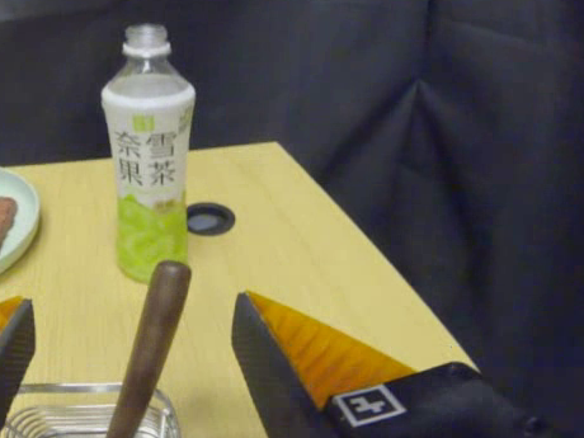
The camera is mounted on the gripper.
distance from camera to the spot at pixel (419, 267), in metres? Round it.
0.83 m, roughly.
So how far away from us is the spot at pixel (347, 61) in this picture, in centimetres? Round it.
Approximately 62 cm.
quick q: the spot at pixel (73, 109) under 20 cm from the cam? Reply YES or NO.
NO
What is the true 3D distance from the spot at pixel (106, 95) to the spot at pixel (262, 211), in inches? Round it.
My estimate is 10 in.
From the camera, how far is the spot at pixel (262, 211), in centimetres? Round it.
Looks like 42 cm.
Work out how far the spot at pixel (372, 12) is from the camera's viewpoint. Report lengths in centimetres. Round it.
Roughly 58 cm.
